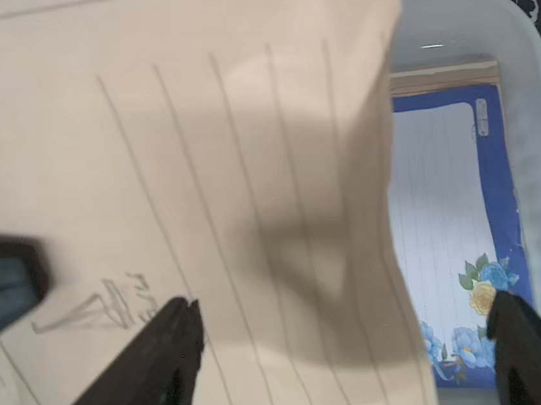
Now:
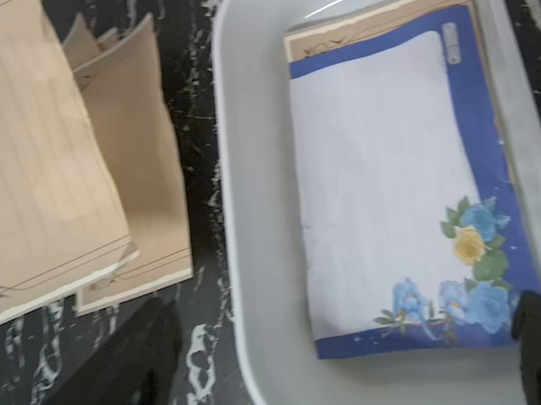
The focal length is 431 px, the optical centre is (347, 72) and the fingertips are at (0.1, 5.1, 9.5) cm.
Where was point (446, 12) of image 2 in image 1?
[479, 88]
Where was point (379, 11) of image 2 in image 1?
[416, 73]
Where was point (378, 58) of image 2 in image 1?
[413, 116]
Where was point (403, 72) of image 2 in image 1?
[435, 134]
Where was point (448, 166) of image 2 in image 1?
[471, 225]
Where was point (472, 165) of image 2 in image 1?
[492, 227]
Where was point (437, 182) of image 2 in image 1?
[459, 238]
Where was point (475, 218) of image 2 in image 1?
[491, 275]
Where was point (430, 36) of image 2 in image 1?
[464, 107]
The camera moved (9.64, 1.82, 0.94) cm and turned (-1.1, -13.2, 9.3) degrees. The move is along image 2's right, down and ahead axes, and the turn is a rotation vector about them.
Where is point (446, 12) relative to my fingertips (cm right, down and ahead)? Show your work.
In image 1: (479, 88)
Lens distortion: small
Without the rotation = (479, 88) rotated by (1.1, 13.2, -9.3) degrees = (598, 48)
Disparity in x = 598 − 446 = 152 px
Pixels from centre = 598 − 347 = 251 px
Depth = (focal length × move right − pixels from centre × move ahead) ÷ disparity = (431 × 9.64 − 251 × 0.94) ÷ 152 = (4154.84 − 235.94) ÷ 152 = 3918.9 ÷ 152 = 25.8 cm
Right of the camera ≈ 5.9 cm
Down from the camera ≈ -3.3 cm
From the fingertips = (right, down, depth) − fingertips = (5.9, -3.3, 25.8) − (0.1, 5.1, 9.5) = (5.8, -8.4, 16.3) cm
Between the fingers? no
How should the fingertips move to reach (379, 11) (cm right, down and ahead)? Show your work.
In image 1: (416, 73)
Lens distortion: small
Without the rotation = (416, 73) rotated by (1.1, 13.2, -9.3) degrees = (522, 44)
Disparity in x = 522 − 379 = 143 px
Pixels from centre = 522 − 347 = 175 px
Depth = (focal length × move right − pixels from centre × move ahead) ÷ disparity = (431 × 9.64 − 175 × 0.94) ÷ 143 = (4154.84 − 164.5) ÷ 143 = 3990.34 ÷ 143 = 27.9 cm
Right of the camera ≈ 2.1 cm
Down from the camera ≈ -3.7 cm
From the fingertips = (right, down, depth) − fingertips = (2.1, -3.7, 27.9) − (0.1, 5.1, 9.5) = (2.0, -8.8, 18.4) cm
Between the fingers? no
